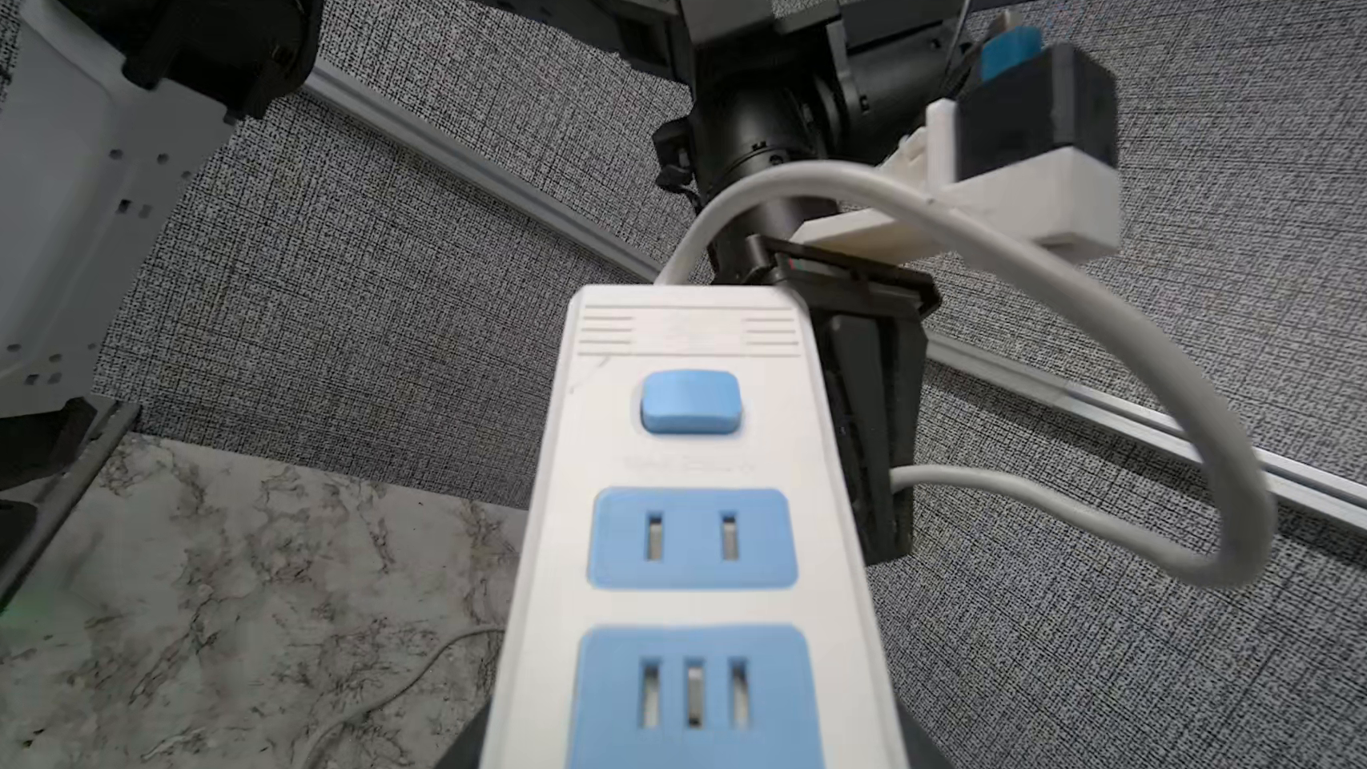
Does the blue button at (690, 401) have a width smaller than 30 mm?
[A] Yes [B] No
[A] Yes
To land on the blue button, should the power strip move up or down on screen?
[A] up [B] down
[A] up
